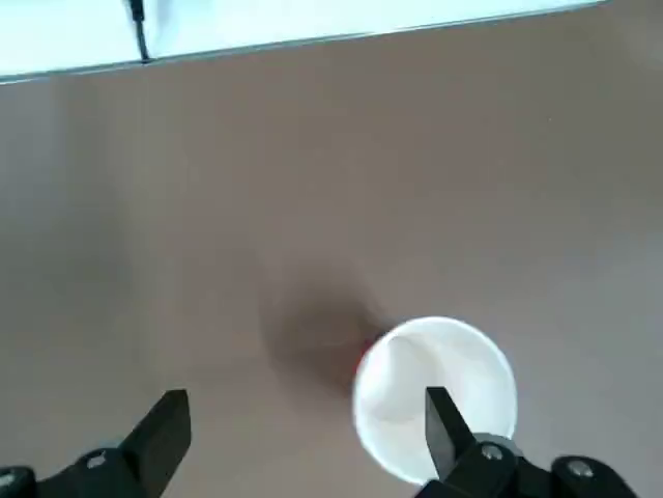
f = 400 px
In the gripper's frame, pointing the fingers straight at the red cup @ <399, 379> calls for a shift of 51 millimeters to the right and 38 millimeters down.
